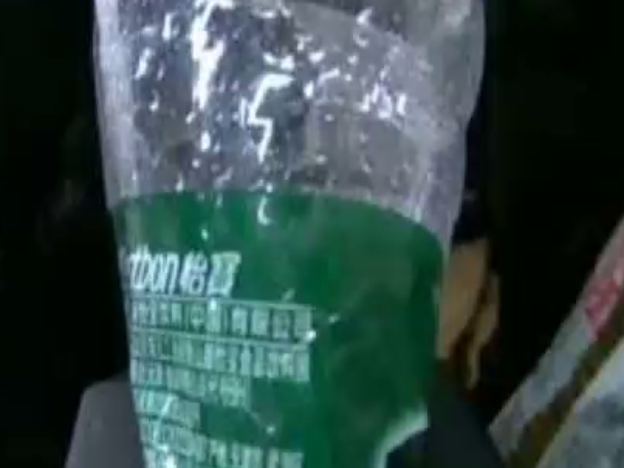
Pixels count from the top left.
(1) Estimate the real-world distance between the point at [70, 233] and the point at [82, 160]. Measure in m. Reply in plain English.
Solution: Approximately 0.021 meters.
(2) what is distance of the point at [82, 160] to the camera
Measure in m. Reply in plain English.
Solution: It's 0.252 meters away.
(3) What distance separates the point at [45, 34] from the point at [78, 138]? Measure in m. Reply in plain English.
Solution: Looks like 0.030 meters.
(4) camera to the point at [56, 107] distance pls
Measure in m. Reply in plain English.
Solution: Roughly 0.242 meters.
(5) In this photo, does the point at [70, 233] lie less than 0.5 meters from the point the shot was taken from? (yes/no)
Solution: yes
(6) Tell me the distance between the camera and the point at [45, 34]. Measure in m. Reply in plain English.
Solution: Its depth is about 0.227 meters.
